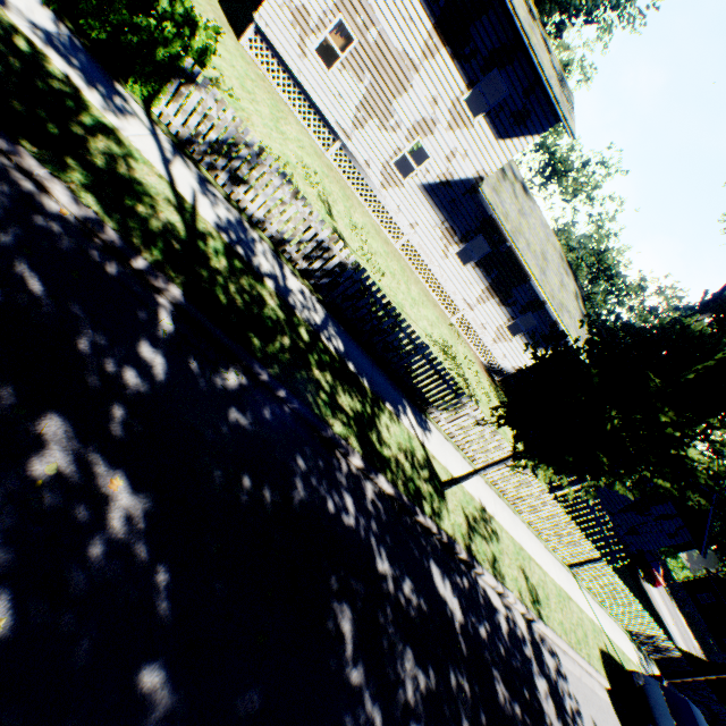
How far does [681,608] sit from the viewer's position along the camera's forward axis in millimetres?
43031

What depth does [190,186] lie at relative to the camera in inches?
259

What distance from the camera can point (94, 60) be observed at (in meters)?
6.21

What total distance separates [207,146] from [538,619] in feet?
43.2

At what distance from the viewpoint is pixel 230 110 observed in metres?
6.74

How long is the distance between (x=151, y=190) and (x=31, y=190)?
171 cm

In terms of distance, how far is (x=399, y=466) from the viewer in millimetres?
7473

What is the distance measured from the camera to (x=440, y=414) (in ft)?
36.9

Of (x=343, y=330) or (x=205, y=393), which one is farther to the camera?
(x=343, y=330)

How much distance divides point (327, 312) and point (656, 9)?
3857 cm

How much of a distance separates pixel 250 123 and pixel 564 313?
1619 cm

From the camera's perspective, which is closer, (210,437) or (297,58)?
(210,437)

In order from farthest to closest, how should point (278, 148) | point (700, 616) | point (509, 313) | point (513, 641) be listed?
1. point (700, 616)
2. point (509, 313)
3. point (278, 148)
4. point (513, 641)

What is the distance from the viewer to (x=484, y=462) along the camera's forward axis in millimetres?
11109

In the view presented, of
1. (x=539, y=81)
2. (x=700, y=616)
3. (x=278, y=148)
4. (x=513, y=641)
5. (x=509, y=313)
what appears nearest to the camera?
(x=513, y=641)

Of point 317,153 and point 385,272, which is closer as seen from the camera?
point 385,272

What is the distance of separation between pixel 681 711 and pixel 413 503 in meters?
12.0

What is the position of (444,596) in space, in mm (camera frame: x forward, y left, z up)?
(6637, -1483, -4262)

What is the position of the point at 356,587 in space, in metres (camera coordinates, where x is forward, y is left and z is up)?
(5.09, 0.09, -3.14)

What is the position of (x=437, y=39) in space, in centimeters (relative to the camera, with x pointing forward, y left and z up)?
(1347, -276, 1202)

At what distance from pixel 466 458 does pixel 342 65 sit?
15.4 metres

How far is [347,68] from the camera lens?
1424cm

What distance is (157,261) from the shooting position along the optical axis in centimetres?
504
